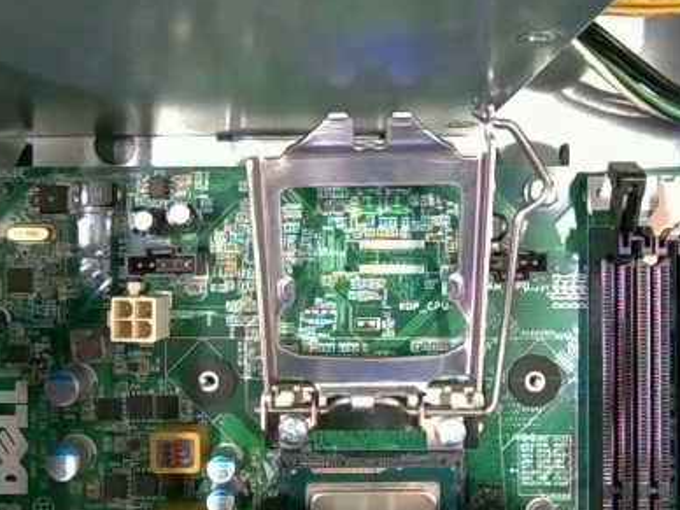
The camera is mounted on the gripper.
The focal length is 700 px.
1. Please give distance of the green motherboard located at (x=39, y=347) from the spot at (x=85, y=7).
I'd say 0.101 m.
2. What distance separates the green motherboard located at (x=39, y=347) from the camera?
0.160 m.
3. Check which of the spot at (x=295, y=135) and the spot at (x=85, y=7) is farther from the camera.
Probably the spot at (x=295, y=135).
